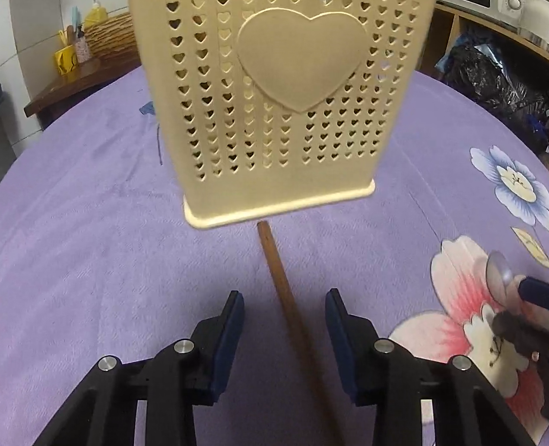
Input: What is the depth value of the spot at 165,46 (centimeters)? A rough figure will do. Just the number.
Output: 8
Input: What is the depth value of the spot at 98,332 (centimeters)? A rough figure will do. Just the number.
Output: 11
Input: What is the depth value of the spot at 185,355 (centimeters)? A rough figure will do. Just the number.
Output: 7
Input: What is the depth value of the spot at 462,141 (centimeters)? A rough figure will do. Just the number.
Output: 24
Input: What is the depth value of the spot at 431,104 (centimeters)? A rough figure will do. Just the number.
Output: 30
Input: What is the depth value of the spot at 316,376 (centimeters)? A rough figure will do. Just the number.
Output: 10
